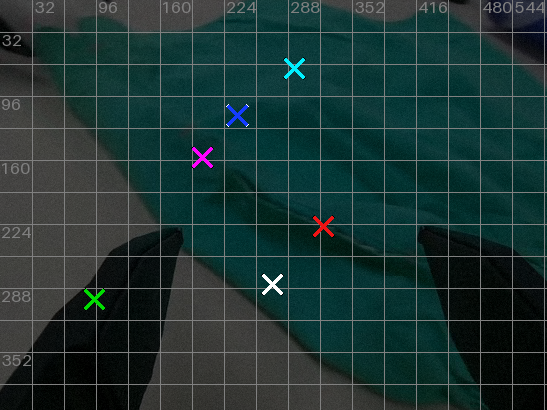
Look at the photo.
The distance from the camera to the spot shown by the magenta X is 18 cm.
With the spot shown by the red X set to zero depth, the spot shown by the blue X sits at 5 cm.
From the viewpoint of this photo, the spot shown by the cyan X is 27 cm away.
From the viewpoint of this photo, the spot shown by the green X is 6 cm away.
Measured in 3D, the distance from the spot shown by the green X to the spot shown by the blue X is 16 cm.
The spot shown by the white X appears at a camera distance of 15 cm.
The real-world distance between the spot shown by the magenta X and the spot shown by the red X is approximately 7 cm.
